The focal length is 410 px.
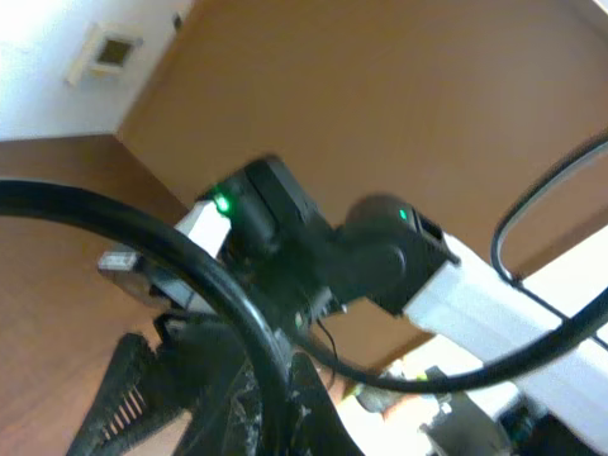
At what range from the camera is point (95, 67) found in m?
0.735

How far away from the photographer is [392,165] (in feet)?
2.709

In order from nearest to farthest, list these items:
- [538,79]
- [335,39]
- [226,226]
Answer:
[226,226] → [538,79] → [335,39]

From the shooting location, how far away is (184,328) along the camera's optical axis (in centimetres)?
24.8

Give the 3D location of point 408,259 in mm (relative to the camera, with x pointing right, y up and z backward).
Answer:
(66, -20, -263)

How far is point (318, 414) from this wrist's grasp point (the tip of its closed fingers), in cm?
3.1

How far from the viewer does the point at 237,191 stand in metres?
0.284

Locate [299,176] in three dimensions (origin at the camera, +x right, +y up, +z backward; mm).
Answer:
(-10, 109, -878)

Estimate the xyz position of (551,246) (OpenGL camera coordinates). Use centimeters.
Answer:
(46.4, -3.4, -78.8)

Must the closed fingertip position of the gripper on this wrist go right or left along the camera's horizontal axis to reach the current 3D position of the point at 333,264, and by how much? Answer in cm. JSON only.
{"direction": "right", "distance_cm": 2.4}

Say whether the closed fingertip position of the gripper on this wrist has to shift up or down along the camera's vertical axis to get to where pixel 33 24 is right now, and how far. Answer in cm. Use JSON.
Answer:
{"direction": "up", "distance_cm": 33.0}

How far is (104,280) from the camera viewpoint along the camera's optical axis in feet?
2.115

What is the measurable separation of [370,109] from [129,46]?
47.5 cm

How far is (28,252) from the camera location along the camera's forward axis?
0.583m

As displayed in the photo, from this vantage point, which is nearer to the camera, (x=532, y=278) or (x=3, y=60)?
(x=3, y=60)

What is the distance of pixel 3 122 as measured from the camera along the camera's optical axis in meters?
0.670

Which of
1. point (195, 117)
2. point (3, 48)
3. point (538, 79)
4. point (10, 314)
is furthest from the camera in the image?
point (195, 117)

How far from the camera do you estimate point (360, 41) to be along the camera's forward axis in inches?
30.73

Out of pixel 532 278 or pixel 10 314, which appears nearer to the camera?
pixel 10 314

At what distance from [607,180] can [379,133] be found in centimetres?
40.4

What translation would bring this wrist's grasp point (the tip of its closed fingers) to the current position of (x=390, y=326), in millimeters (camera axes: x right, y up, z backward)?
(196, -183, -821)

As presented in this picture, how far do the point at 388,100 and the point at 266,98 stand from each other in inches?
9.82

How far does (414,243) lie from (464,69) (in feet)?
1.996

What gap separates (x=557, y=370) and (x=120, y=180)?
83.6 cm

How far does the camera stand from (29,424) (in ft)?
1.420

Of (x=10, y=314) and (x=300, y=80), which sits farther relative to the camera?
(x=300, y=80)

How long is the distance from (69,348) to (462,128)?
28.99 inches
